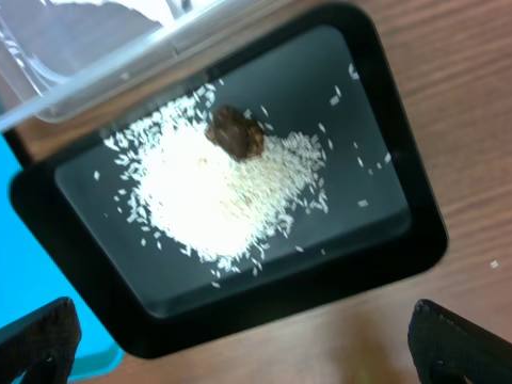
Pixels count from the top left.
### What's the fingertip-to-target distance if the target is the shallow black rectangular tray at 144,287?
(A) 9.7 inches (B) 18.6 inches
A

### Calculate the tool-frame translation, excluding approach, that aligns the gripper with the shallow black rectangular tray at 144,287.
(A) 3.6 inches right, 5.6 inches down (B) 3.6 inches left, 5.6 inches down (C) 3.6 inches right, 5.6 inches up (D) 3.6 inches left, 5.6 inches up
B

